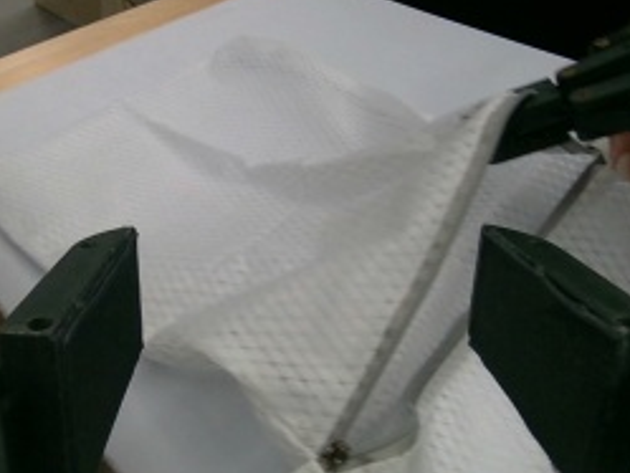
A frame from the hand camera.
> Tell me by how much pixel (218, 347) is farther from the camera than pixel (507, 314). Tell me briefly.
0.138 m.
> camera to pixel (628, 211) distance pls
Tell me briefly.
That's 0.315 m.
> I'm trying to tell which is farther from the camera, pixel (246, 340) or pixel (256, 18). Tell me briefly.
Pixel (256, 18).
